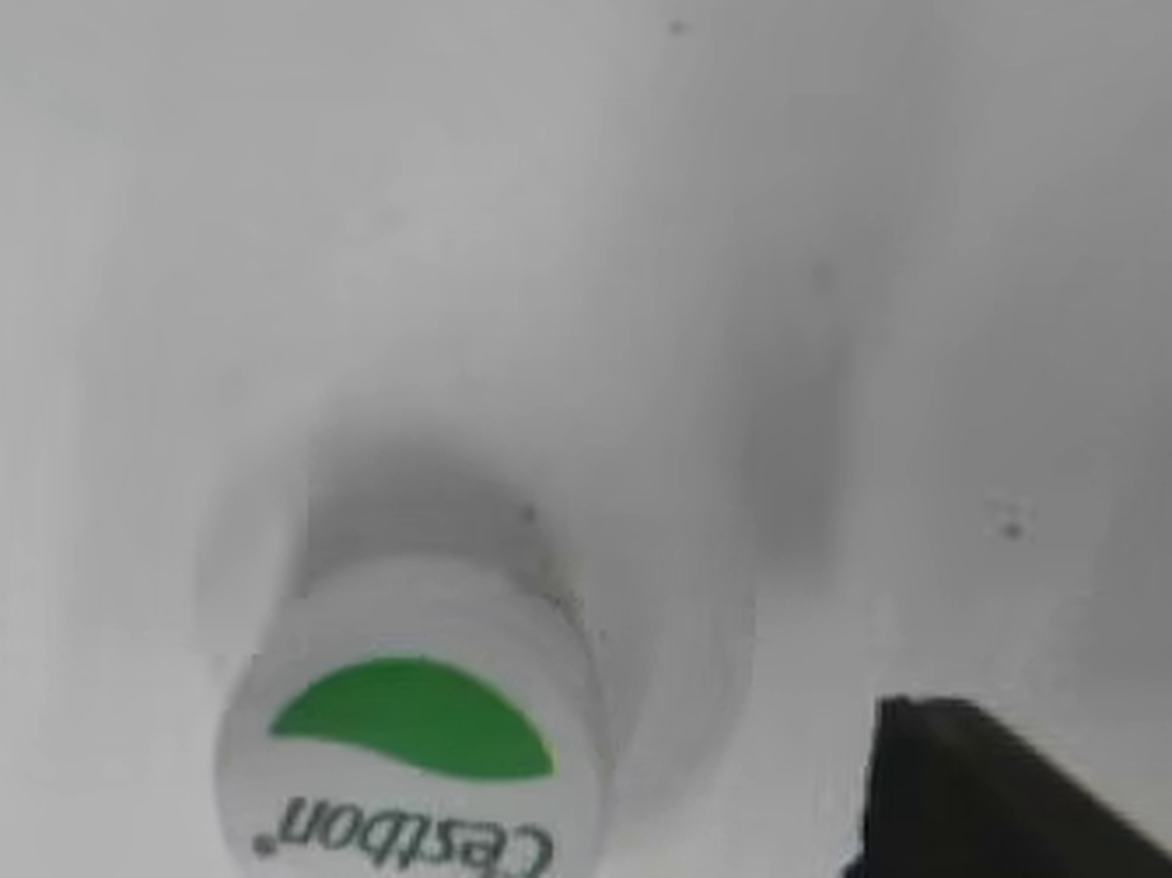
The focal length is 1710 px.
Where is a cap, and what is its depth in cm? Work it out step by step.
Location: (418, 764)
Edge pixels: (222, 778), (599, 751)
Size in pixels = √((599 - 222)² + (778 - 751)²) = 378 px
Actual size ≈ 2.9 cm
Distance = focal length · actual size / size in pixels = 1710 · 2.9 / 378 = 13.1 cm
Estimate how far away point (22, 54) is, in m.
0.123
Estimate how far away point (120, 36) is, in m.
0.122
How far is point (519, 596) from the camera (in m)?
0.129
